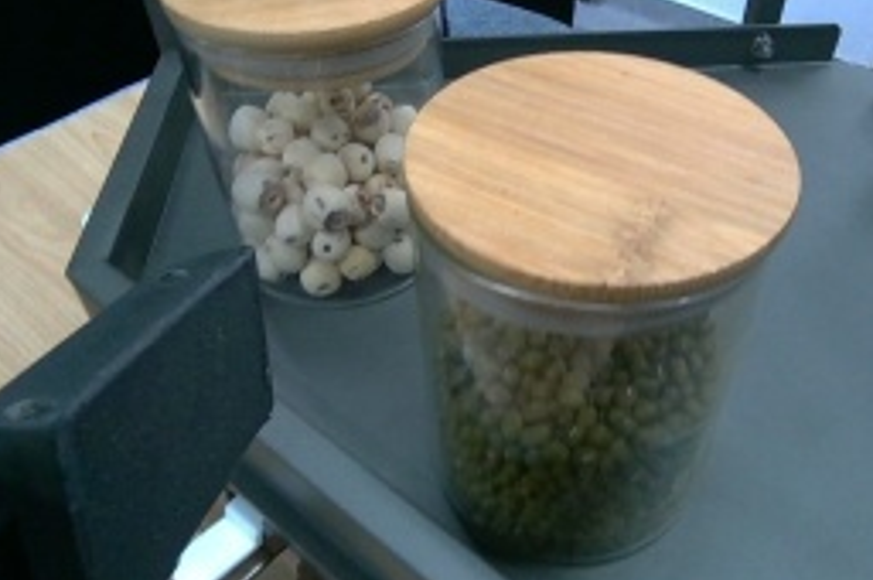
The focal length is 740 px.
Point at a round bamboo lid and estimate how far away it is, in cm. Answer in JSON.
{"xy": [601, 175], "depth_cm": 12.0}
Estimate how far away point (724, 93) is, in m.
0.141
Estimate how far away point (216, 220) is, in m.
0.238
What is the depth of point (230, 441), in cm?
8.6
